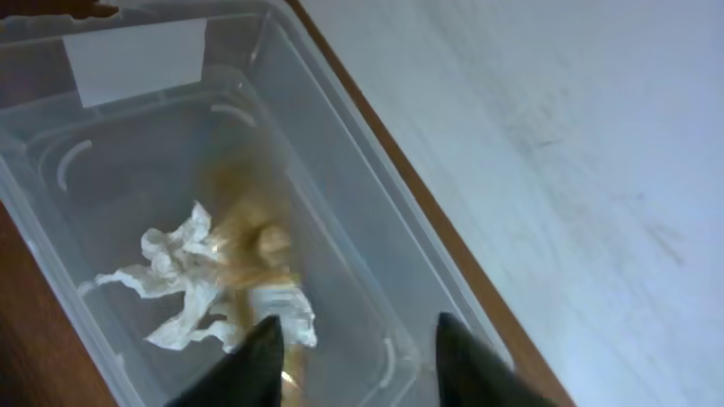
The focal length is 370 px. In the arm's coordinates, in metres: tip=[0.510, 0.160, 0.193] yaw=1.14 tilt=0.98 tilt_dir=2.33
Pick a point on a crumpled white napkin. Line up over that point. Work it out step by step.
Crumpled white napkin: at (186, 277)
Spot straight below the gripper: (220, 356)
Error right in the image ≈ -0.033 m
Error up in the image ≈ 0.046 m
Image right, in the arm's axes = (cos(yaw), sin(yaw)) = (cos(1.14), sin(1.14)) = (0.418, 0.909)
Image up, in the arm's axes = (-sin(yaw), cos(yaw)) = (-0.909, 0.418)
Move = error right * image right + error up * image up = -0.033 * (0.418, 0.909) + 0.046 * (-0.909, 0.418) = (-0.056, -0.011) m
Target = tip + move = (0.510, 0.160) + (-0.056, -0.011) = (0.454, 0.149) m
Length of the move = sqrt((-0.056)^2 + (-0.011)^2) = 0.057 m
Lined up already (within 0.02 m)? 0.057 >= 0.02, so no
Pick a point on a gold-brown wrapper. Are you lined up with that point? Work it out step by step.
Gold-brown wrapper: at (255, 235)
Spot straight below the gripper: (220, 356)
Error right in the image ≈ 0.011 m
Error up in the image ≈ 0.089 m
Image right, in the arm's axes = (cos(yaw), sin(yaw)) = (cos(1.14), sin(1.14)) = (0.418, 0.909)
Image up, in the arm's axes = (-sin(yaw), cos(yaw)) = (-0.909, 0.418)
Move = error right * image right + error up * image up = 0.011 * (0.418, 0.909) + 0.089 * (-0.909, 0.418) = (-0.076, 0.047) m
Target = tip + move = (0.510, 0.160) + (-0.076, 0.047) = (0.434, 0.207) m
Length of the move = sqrt((-0.076)^2 + 0.047^2) = 0.089 m
Lined up (within 0.02 m)? 0.089 >= 0.02, so no
